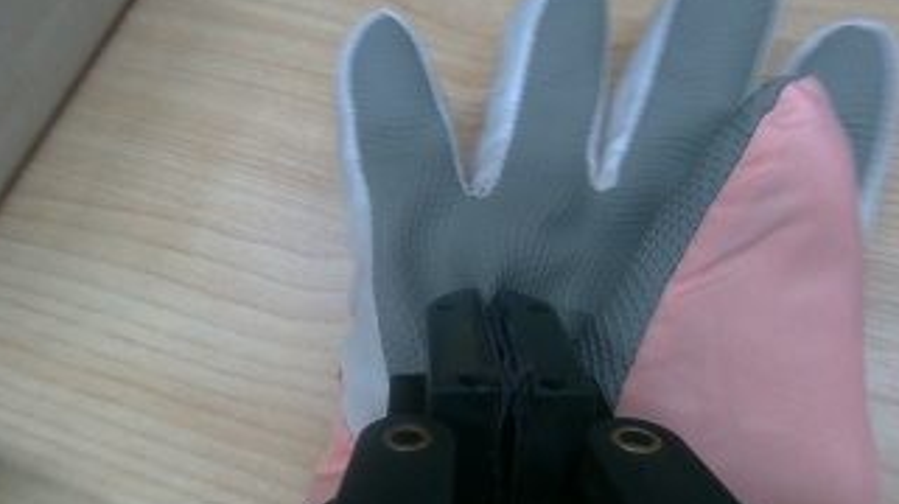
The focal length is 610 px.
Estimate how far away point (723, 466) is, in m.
0.111
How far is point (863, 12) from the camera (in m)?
0.172
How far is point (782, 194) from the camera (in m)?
0.130
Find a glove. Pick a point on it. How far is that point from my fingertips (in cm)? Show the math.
Where the fingertips would meet: at (472, 351), depth ≈ 11.2 cm
Glove: at (651, 205), depth ≈ 15.1 cm
Forward = object depth - fingertip depth = 15.1 - 11.2 = 3.9 cm
Right of the fingertips ≈ 4.7 cm
Down from the fingertips ≈ -3.4 cm
Distance = sqrt(forward^2 + right^2 + down^2) = sqrt(3.9^2 + 4.7^2 + (-3.4)^2) = 7.0 cm
